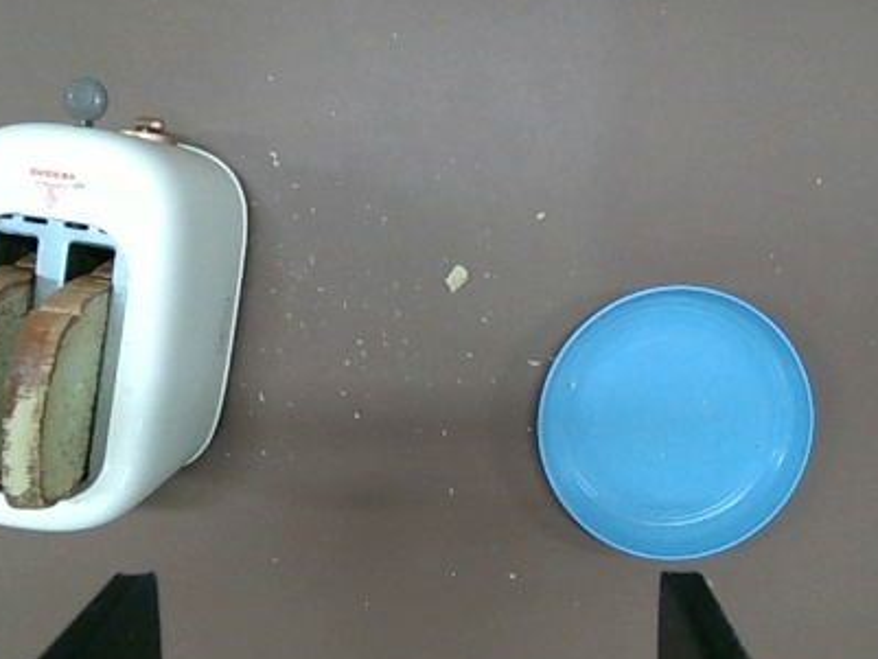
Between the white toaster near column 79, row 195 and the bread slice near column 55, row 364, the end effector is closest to the bread slice.
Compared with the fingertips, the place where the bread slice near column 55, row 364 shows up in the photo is higher.
